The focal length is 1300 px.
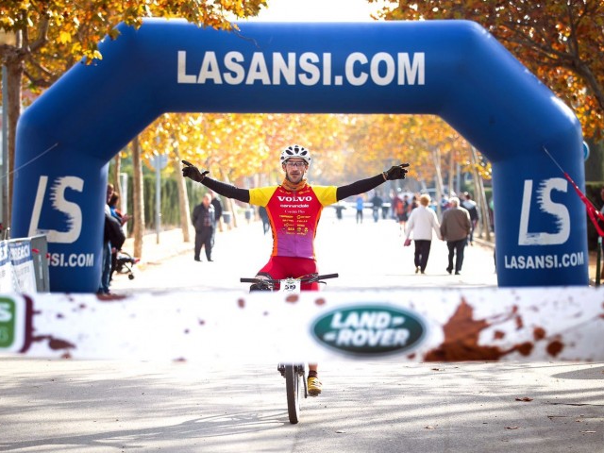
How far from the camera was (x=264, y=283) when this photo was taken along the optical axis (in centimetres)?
884

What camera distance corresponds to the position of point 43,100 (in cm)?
1629

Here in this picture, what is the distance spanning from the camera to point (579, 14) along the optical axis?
23.1 metres

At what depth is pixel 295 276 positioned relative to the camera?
9453 millimetres

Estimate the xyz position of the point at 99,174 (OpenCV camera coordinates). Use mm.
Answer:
(-2647, -685, 16996)

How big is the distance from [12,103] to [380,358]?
19.3 metres

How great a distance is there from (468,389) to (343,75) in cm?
616

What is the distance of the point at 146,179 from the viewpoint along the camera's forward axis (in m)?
54.0

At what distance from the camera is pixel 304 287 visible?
909cm

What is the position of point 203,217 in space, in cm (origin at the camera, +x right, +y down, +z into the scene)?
(-243, -22, 3203)

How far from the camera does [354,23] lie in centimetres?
1617

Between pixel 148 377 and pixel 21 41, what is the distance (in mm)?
15870

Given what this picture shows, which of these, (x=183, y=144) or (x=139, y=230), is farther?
(x=183, y=144)

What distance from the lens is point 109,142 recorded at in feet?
54.4

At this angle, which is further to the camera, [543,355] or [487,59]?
[487,59]

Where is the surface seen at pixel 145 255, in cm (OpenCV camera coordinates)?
(-423, 78, 3526)

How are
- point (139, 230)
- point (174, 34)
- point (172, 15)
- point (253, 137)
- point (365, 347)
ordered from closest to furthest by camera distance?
point (365, 347) < point (174, 34) < point (172, 15) < point (139, 230) < point (253, 137)

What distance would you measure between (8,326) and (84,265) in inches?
453

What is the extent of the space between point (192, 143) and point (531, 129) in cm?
2689

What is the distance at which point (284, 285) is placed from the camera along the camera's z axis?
29.1 feet

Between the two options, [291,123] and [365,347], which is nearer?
[365,347]

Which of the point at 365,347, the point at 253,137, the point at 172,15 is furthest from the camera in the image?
the point at 253,137

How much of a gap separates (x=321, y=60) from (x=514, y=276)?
3.78m
